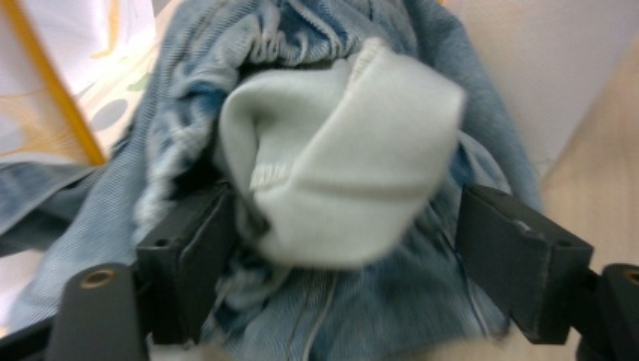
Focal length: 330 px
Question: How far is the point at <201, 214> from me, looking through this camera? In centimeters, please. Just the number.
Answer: 7.5

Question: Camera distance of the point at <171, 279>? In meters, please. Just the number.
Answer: 0.063

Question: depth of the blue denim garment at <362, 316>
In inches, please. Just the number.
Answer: 4.3

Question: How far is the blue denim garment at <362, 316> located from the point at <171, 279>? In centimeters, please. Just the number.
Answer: 6.8

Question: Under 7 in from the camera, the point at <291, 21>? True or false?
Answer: True.

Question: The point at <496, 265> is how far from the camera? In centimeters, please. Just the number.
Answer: 8.0

